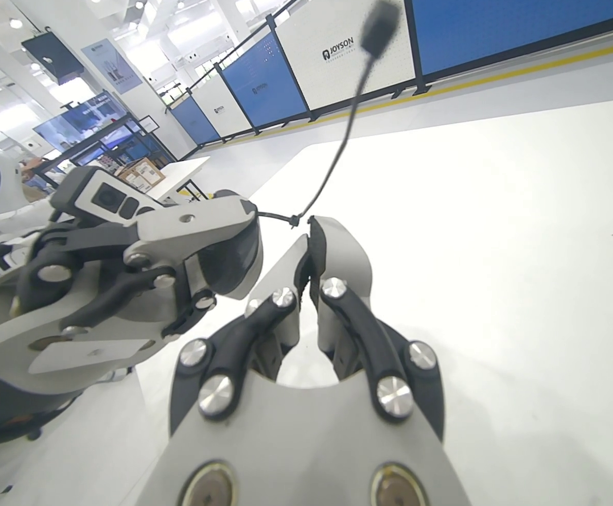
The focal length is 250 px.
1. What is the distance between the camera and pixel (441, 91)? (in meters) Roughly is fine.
About 1.66 m from the camera.
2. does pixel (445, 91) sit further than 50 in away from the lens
yep
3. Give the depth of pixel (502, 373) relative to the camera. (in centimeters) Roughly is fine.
Pixel (502, 373) sits about 16 cm away.
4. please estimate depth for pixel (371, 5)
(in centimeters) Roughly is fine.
Depth: 158 cm.
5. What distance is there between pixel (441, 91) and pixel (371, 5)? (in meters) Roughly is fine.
Estimated: 0.83 m.
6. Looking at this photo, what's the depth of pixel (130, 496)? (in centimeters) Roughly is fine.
98 cm or so.
